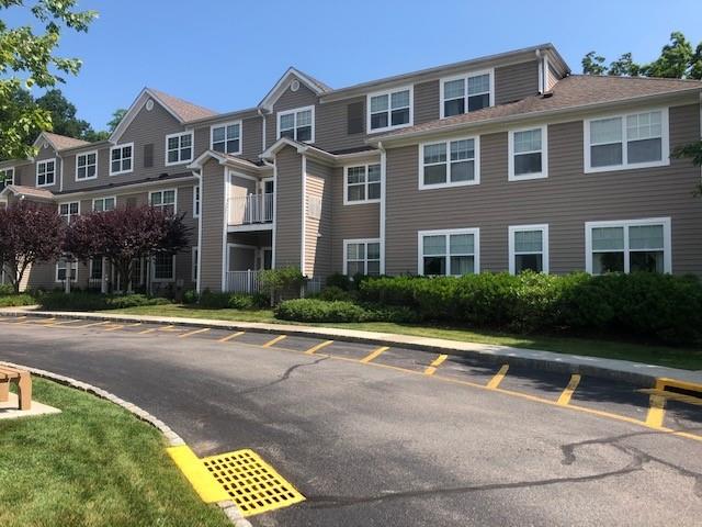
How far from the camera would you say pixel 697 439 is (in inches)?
264

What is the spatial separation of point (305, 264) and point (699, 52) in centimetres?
2607

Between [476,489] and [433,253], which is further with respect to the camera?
[433,253]

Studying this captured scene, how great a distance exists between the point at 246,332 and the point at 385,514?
43.9ft

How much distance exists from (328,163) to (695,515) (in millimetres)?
21499

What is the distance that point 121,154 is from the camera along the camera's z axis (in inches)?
1396

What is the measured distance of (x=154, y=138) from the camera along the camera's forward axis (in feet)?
111

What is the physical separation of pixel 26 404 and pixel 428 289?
12923 mm

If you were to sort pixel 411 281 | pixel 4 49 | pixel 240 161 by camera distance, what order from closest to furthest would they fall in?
pixel 4 49 < pixel 411 281 < pixel 240 161

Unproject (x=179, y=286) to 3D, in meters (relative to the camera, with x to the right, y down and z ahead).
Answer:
(-8.88, 1.16, 30.11)

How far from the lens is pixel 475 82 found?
23.5 metres

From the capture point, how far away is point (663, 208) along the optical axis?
55.6 ft

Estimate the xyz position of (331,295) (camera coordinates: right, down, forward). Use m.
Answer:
(-0.71, 1.19, 21.38)

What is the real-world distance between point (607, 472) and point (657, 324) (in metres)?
9.97

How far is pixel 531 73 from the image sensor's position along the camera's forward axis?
73.2 ft

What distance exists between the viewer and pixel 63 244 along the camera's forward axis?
28344mm

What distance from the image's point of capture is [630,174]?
17500mm

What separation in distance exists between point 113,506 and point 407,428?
360cm

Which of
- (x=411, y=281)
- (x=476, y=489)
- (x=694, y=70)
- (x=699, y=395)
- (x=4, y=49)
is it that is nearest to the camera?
(x=476, y=489)

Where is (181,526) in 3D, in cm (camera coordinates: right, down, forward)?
(-119, 185, 410)

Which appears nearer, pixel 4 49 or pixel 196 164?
pixel 4 49

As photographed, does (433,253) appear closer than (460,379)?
No

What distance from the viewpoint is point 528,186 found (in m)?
19.3
